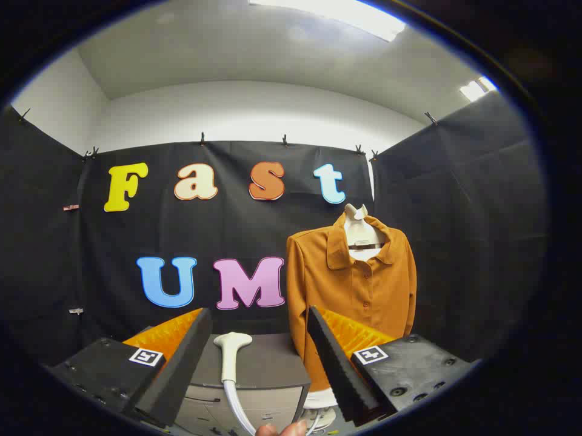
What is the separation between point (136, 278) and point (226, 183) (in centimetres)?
74.7

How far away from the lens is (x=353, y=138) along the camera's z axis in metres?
1.416

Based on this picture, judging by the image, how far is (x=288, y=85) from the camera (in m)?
1.389

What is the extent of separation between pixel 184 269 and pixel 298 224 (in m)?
0.650

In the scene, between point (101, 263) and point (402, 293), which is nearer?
point (402, 293)

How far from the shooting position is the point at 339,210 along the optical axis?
1187 mm

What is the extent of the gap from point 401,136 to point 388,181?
1.017 metres

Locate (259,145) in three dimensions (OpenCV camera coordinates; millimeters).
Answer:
(-178, -507, 1113)

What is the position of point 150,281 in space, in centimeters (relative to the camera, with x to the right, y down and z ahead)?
(-67.5, 35.5, 74.1)

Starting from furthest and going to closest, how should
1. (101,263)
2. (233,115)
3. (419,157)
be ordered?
(233,115) → (419,157) → (101,263)

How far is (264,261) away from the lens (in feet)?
3.145

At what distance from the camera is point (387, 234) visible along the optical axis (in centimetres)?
54.3

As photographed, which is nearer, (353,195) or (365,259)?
(365,259)

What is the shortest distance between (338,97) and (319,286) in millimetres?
1915

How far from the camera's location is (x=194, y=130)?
1014mm

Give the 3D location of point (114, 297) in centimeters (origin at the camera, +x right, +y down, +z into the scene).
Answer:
(-88.7, 47.2, 63.3)

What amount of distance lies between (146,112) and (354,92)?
193.9 cm

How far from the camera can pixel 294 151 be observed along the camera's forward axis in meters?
1.180

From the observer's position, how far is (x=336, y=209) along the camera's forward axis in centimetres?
118.3

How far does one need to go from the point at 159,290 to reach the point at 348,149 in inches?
61.71

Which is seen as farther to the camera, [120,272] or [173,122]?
[173,122]

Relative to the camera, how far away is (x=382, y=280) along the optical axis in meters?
0.506

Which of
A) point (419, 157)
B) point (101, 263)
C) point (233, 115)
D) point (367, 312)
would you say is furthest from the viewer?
point (233, 115)
